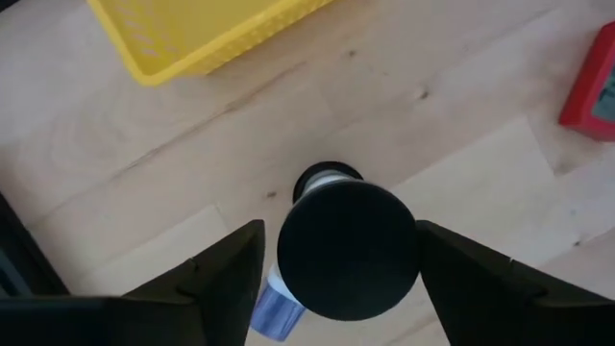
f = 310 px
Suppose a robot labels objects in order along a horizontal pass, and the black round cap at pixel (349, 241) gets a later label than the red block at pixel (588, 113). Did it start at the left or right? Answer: right
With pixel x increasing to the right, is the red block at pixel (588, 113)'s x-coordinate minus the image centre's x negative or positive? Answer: positive
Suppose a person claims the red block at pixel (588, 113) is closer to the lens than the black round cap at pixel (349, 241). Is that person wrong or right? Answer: wrong
